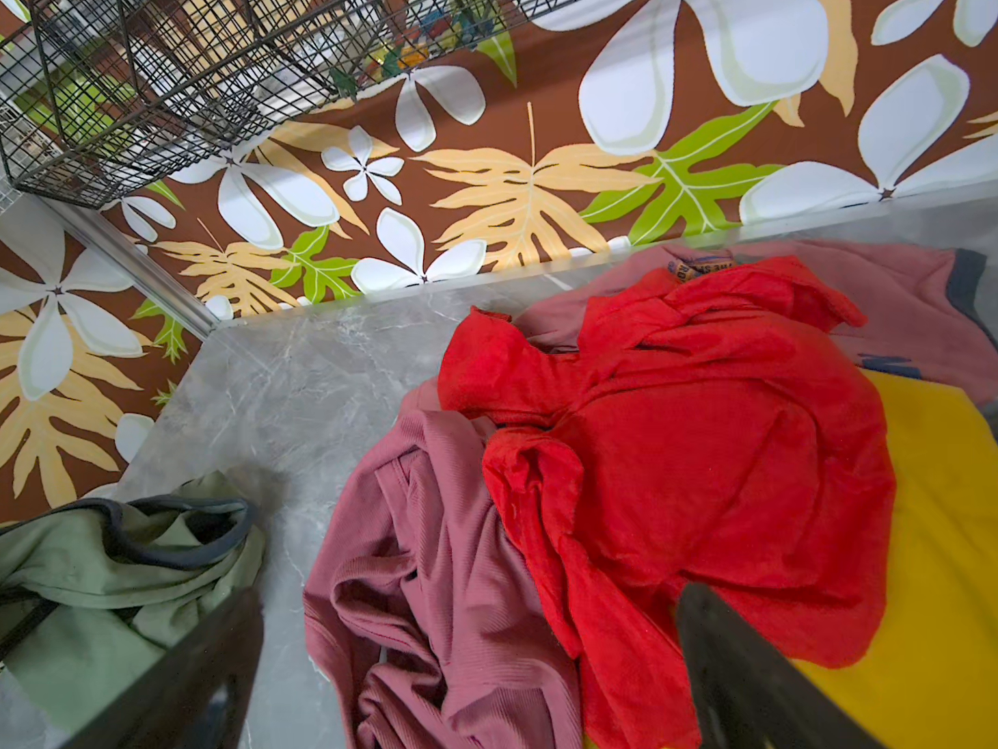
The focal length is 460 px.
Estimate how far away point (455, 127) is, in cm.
47.0
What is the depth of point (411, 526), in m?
0.347
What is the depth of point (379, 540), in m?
0.374
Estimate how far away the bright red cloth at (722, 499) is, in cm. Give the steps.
Physical size ~ 20.3 cm
Opposite edges: (515, 544), (890, 463)
Size in the image = sqrt((890 - 515)**2 + (544 - 463)**2) = 384 px
Distance from the camera = focal length * physical size / size in the image = 460 * 20.3 / 384 = 24.3 cm
